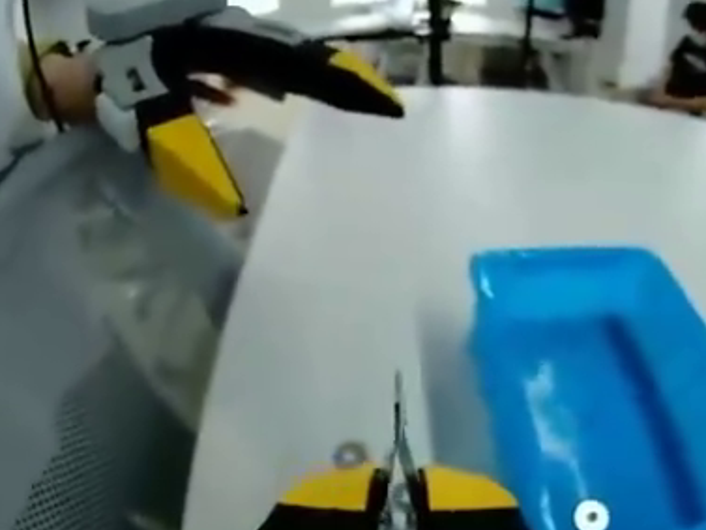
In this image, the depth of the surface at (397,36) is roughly 707 millimetres.
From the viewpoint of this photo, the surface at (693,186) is 362 millimetres away.
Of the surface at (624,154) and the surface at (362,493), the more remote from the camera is the surface at (624,154).
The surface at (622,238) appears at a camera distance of 288 millimetres.
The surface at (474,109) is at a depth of 562 millimetres.
